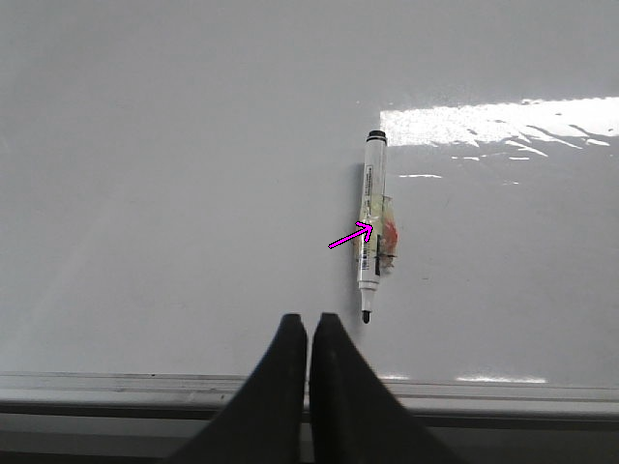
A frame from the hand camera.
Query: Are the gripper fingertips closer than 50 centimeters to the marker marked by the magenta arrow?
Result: yes
